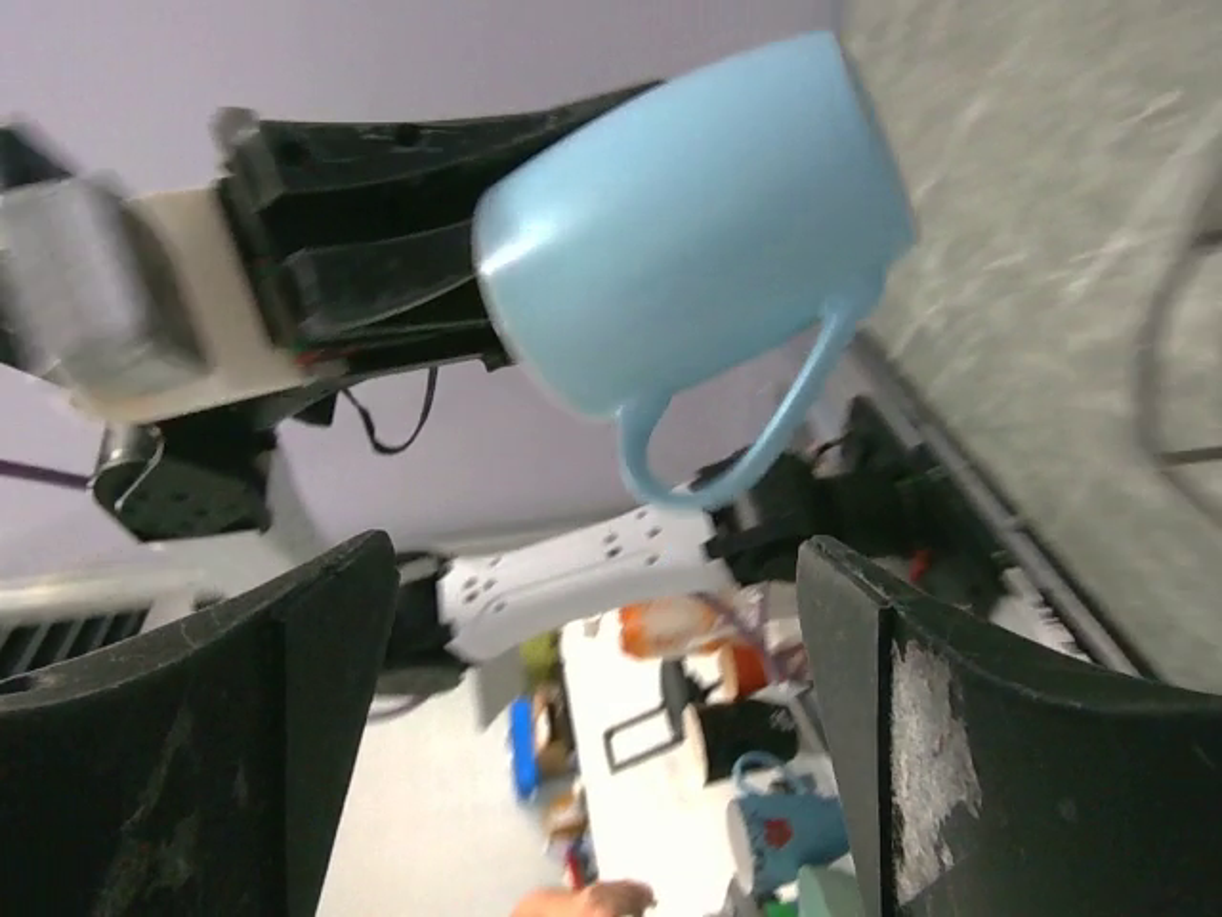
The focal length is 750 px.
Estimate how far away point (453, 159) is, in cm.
21.0
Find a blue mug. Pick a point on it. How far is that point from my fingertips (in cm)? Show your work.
Where the fingertips would meet: pixel (609, 538), depth: about 14.9 cm
Blue mug: pixel (728, 214), depth: about 17.2 cm
Ahead = object depth - fingertip depth = 17.2 - 14.9 = 2.3 cm
Right of the fingertips: about 2.7 cm
Down from the fingertips: about -7.1 cm
Total distance = sqrt(ahead^2 + right^2 + down^2) = sqrt(2.3^2 + 2.7^2 + (-7.1)^2) = 7.9 cm
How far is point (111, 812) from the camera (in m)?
0.065
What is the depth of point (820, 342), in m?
0.192
